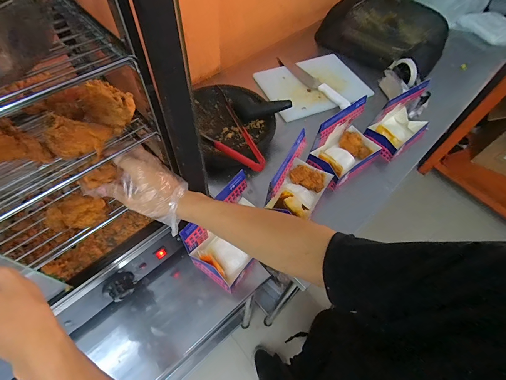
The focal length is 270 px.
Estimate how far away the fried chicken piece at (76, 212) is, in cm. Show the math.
Edges: (45, 215), (107, 208)
True span ≈ 9.4 cm
Apparent span = √((107 - 45)² + (215 - 208)²) = 62 px
Distance = focal length × true span / apparent span = 270 × 9.4 / 62 = 40.9 cm
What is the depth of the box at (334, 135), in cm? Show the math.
Edges: (366, 96), (331, 189)
True span ≈ 26.2 cm
Apparent span = √((366 - 331)² + (189 - 96)²) = 99 px
Distance = focal length × true span / apparent span = 270 × 26.2 / 99 = 71.5 cm
